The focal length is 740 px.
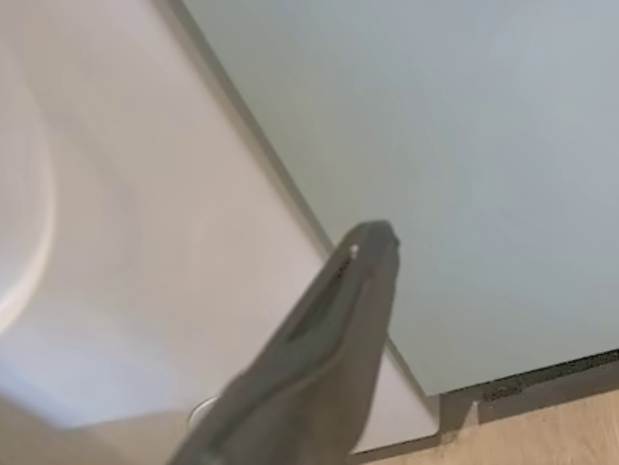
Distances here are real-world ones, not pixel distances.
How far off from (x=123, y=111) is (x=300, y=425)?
330 mm

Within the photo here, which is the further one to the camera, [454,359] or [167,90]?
[454,359]

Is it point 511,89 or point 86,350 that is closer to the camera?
point 511,89

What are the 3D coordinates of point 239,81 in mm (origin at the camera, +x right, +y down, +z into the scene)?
(-32, -71, 368)

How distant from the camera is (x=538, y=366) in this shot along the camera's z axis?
0.516 metres

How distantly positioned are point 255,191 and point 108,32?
0.108 meters

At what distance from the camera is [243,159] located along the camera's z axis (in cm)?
40.4

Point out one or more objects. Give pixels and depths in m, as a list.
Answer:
- washer (90,102): 0.388 m

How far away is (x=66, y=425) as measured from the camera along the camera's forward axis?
596 millimetres

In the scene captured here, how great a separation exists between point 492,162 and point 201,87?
0.149 meters

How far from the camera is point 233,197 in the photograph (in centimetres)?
42.3

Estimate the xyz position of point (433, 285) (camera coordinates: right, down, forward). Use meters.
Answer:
(0.076, 0.035, 0.461)

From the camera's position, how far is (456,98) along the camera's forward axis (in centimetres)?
35.8

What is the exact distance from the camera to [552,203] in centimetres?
40.1

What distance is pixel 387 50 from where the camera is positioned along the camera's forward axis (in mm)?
344

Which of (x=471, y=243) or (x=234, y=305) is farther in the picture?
(x=234, y=305)

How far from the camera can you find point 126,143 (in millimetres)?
405

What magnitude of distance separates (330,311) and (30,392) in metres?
0.521
